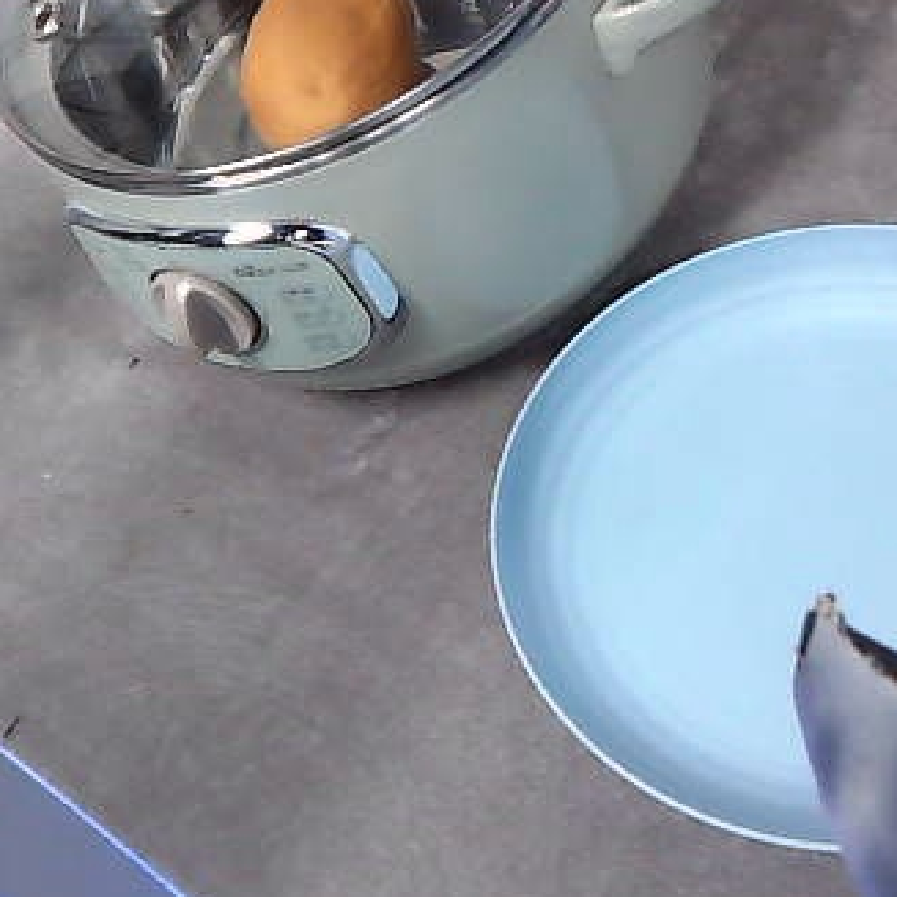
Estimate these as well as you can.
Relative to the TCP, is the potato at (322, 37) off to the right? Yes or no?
no

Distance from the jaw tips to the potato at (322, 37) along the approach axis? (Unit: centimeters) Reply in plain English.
The approach depth from the fingertips to the potato at (322, 37) is about 33.6 cm.

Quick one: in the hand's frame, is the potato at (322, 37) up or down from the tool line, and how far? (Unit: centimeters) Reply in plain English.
The gripper's vertical error to the potato at (322, 37), expressed in its own frame, is 3.6 cm up.

